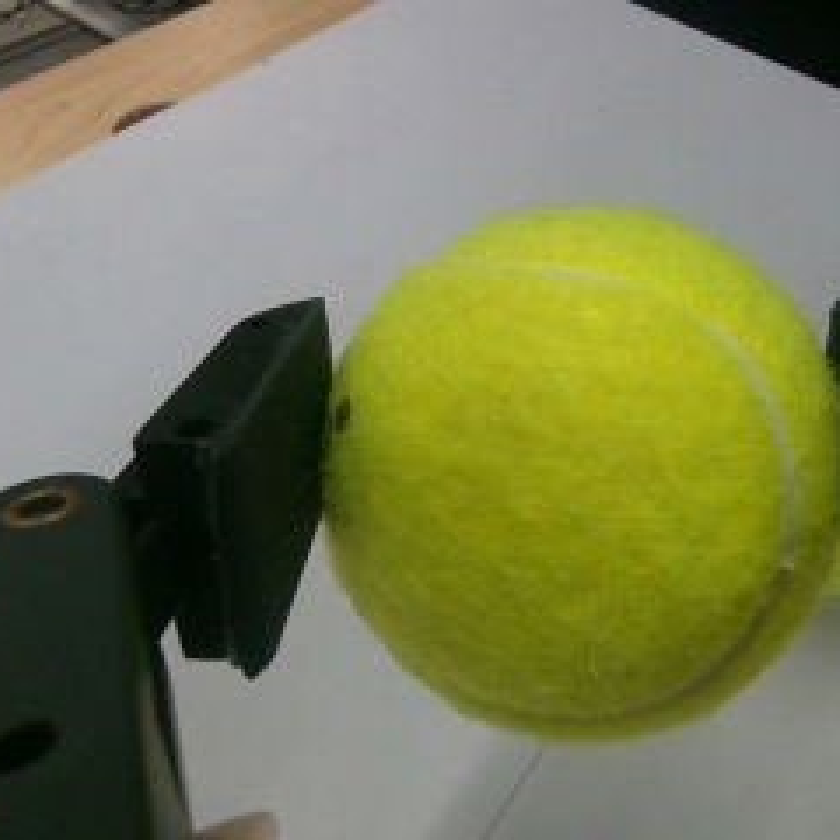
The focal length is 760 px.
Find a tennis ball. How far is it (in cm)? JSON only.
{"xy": [582, 463], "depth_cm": 6.3}
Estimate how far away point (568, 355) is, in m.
0.064
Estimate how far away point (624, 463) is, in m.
0.063
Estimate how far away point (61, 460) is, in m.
0.233
